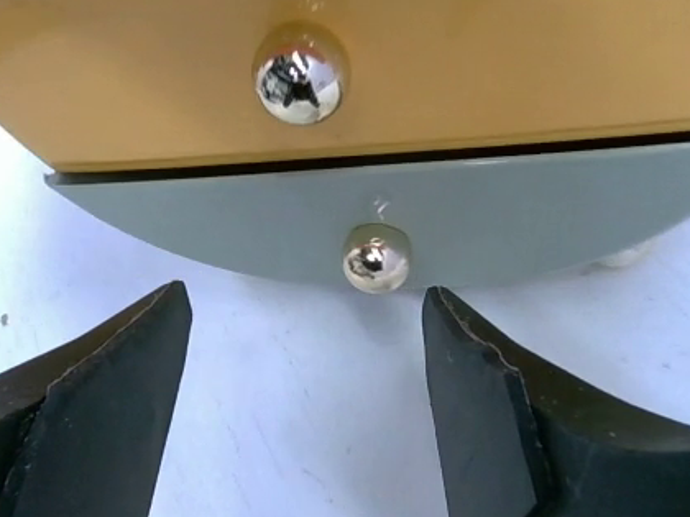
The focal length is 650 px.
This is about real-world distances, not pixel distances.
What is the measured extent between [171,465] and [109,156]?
129 millimetres

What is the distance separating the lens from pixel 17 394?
0.274ft

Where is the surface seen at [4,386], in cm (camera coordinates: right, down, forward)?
(-4.7, 1.7, 8.7)

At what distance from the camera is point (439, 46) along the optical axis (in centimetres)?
13.6

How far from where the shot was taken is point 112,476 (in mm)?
102

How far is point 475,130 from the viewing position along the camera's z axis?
0.158m

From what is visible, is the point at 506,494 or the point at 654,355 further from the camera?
the point at 654,355

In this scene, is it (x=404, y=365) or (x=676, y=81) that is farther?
(x=404, y=365)

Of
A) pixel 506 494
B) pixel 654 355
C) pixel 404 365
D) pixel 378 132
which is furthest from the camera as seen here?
pixel 404 365

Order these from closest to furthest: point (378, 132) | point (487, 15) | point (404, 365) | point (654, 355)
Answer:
point (487, 15) < point (378, 132) < point (654, 355) < point (404, 365)

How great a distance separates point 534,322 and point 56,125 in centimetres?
17.5

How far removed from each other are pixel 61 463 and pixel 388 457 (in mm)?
164

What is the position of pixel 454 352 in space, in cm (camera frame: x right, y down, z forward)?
(2.0, 1.7, 12.0)

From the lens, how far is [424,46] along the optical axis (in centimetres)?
13.6

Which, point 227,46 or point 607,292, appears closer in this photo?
point 227,46

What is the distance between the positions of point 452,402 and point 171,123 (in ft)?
0.342

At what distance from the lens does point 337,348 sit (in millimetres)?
259

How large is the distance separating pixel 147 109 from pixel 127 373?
0.085 m

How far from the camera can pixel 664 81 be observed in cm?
13.8

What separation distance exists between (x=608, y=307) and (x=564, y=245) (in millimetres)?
57

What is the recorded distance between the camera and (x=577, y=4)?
12.4 cm

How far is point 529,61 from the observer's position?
5.40 inches

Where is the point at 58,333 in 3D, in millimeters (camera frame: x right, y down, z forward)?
(-136, 36, 303)
